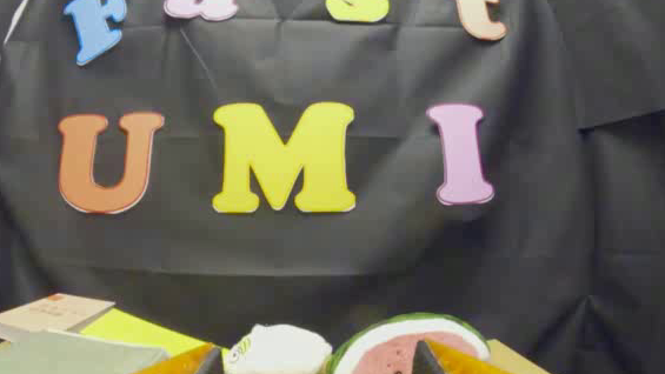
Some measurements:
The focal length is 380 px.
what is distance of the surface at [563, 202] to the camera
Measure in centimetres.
The camera is 92.4 cm from the surface at [563, 202].
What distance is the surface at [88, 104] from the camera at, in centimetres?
84.8 cm.
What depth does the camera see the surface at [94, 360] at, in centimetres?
Depth: 37.4 cm.
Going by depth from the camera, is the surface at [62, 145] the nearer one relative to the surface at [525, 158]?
Yes.
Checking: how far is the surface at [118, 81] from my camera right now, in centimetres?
86.7 cm or so.
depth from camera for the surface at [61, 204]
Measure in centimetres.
Depth: 80.1 cm.
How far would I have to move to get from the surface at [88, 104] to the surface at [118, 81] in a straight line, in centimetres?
That's roughly 10.8 cm.
